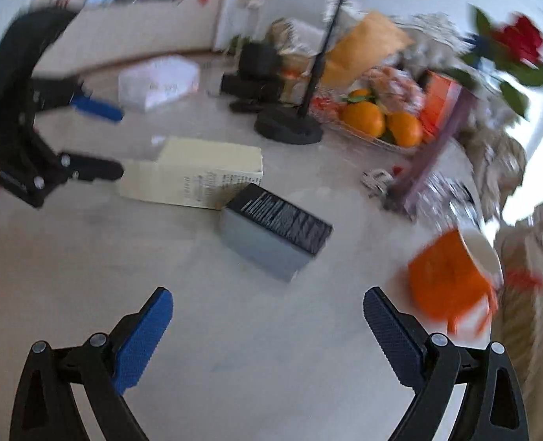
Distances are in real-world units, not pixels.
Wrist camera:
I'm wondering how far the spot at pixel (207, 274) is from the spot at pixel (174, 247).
3.7cm
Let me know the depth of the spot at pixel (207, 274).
17.9cm
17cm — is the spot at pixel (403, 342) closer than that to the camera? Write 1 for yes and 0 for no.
1
